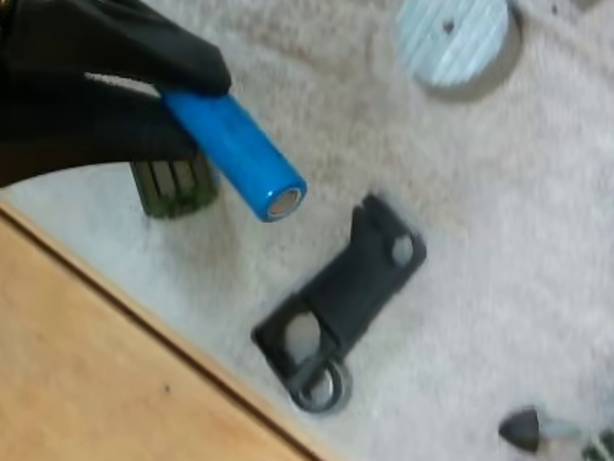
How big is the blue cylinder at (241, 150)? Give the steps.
Real size ≈ 4.8 cm
Endpoints: (194, 94), (292, 212)
Apparent size = √((292 - 194)² + (212 - 94)²) = 153 px
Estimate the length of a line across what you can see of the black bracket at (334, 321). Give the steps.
Real size ≈ 9.3 cm
Endpoints: (283, 383), (410, 231)
Apparent size = √((410 - 283)² + (383 - 231)²) = 198 px
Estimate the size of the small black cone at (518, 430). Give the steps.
Real size ≈ 1.6 cm
Endpoints: (499, 430), (539, 430)
Apparent size = 539 - 499 = 40 px
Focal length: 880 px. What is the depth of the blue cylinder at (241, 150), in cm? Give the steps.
Distance = focal length · real size / apparent size = 880 · 4.8 / 153 = 27.6 cm
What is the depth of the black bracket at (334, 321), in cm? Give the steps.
Distance = focal length · real size / apparent size = 880 · 9.3 / 198 = 41.3 cm
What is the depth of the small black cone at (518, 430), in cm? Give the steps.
Distance = focal length · real size / apparent size = 880 · 1.6 / 40 = 35.2 cm
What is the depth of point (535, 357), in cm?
38.3
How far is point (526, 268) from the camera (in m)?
0.387
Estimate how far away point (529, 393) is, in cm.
38.3
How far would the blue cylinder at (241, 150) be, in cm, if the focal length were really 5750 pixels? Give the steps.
Distance = focal length · real size / apparent size = 5750 · 4.8 / 153 = 180.4 cm
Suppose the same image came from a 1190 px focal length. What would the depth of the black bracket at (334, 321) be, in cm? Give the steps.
Distance = focal length · real size / apparent size = 1190 · 9.3 / 198 = 55.9 cm
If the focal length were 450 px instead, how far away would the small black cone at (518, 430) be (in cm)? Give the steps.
Distance = focal length · real size / apparent size = 450 · 1.6 / 40 = 18.0 cm
